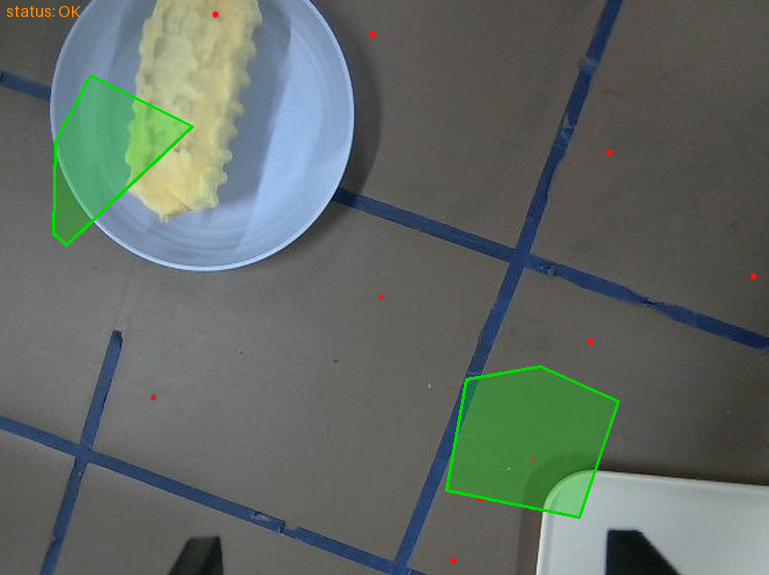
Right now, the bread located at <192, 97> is 313 millimetres from the gripper tips.
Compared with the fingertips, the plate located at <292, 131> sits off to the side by 60 millimetres to the left.
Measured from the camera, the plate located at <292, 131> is 421 millimetres away.
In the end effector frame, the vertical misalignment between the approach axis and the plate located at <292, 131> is 155 millimetres up.
